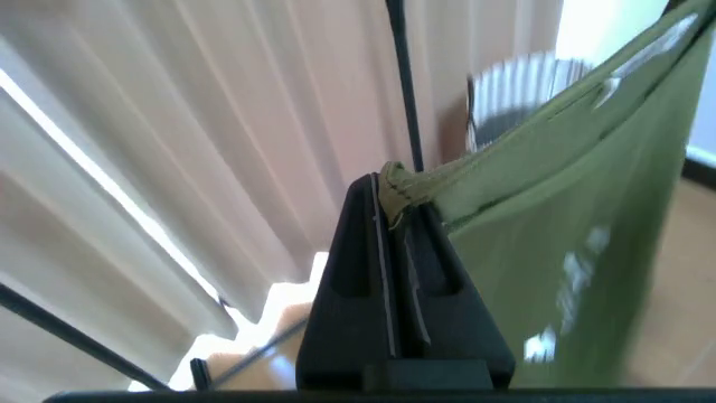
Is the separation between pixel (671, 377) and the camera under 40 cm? no
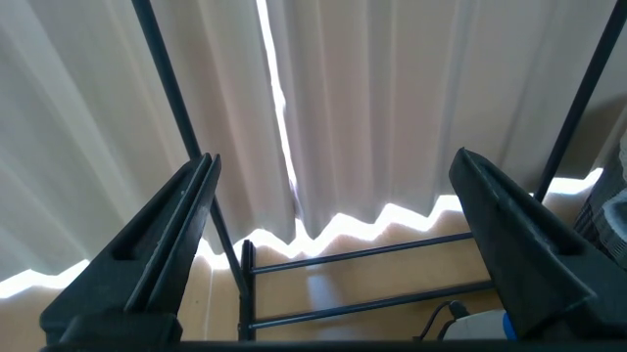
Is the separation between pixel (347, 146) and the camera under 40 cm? no
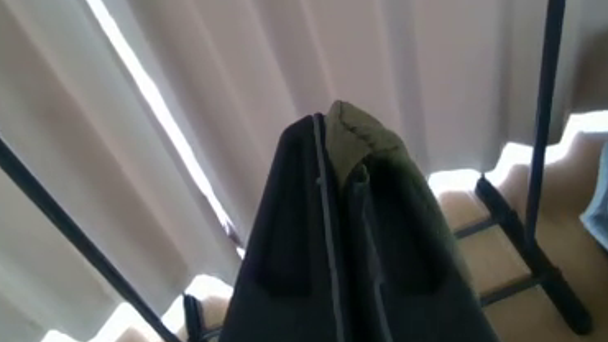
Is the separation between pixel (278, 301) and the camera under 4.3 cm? no
